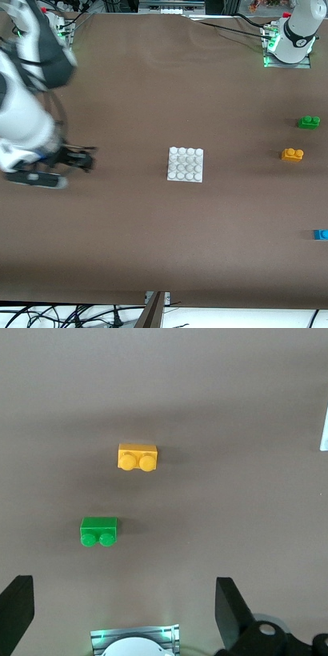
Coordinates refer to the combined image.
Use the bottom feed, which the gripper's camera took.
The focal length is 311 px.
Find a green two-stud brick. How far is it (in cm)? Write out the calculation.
Location: (99, 531)
Edges: (80, 532), (117, 532)
Size in the image = 117 - 80 = 37 px
True size ≈ 6.4 cm
Distance from the camera = focal length · true size / size in the image = 311 · 6.4 / 37 = 53.8 cm
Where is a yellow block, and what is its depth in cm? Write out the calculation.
Location: (138, 457)
Edges: (117, 456), (157, 458)
Size in the image = √((157 - 117)² + (458 - 456)²) = 40 px
True size ≈ 6.2 cm
Distance from the camera = focal length · true size / size in the image = 311 · 6.2 / 40 = 48.2 cm
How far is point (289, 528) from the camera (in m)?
0.608
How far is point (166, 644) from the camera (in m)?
0.701
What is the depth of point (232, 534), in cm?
60.5
